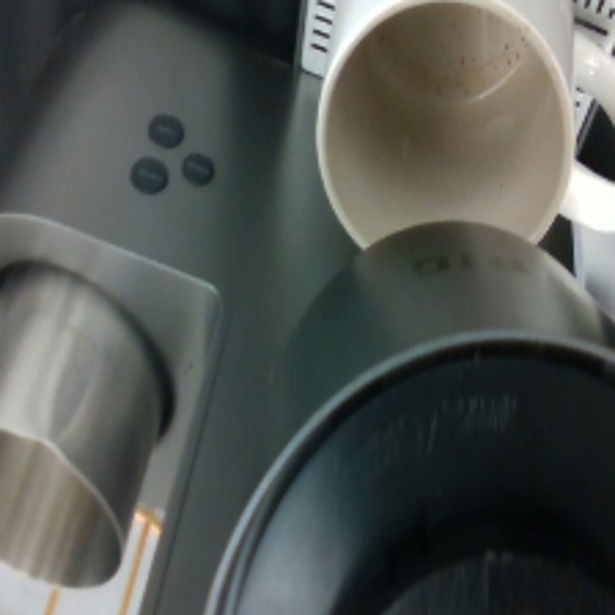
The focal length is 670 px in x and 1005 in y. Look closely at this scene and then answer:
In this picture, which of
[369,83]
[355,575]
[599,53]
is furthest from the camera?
[369,83]

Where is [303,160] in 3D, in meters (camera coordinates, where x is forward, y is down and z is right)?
(0.328, -0.048, -0.007)

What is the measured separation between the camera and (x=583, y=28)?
1.025 feet

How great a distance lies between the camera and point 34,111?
12.70 inches

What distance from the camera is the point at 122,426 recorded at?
11.66 inches

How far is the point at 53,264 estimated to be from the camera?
0.977ft

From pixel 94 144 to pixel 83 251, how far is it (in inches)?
1.57

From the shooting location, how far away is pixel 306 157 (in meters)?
0.330

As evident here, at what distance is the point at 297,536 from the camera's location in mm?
121

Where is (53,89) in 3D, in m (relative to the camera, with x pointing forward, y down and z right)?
(0.330, -0.071, -0.128)

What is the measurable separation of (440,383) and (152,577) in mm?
144

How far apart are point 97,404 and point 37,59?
0.198 meters

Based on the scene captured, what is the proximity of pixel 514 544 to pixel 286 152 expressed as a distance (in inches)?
9.32

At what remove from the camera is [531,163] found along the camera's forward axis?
0.917 ft

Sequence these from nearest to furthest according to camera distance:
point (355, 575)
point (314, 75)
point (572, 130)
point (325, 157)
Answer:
point (355, 575) → point (572, 130) → point (325, 157) → point (314, 75)

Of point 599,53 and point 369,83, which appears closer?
point 599,53

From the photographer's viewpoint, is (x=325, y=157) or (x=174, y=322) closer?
(x=325, y=157)

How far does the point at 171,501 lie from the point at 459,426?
0.489 feet

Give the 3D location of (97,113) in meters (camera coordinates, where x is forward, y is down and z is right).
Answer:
(0.320, -0.061, -0.104)

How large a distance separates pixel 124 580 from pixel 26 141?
0.413 meters

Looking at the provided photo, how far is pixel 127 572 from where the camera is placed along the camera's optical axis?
0.657 m

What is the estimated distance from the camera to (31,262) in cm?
30.0

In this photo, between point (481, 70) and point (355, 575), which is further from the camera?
point (481, 70)
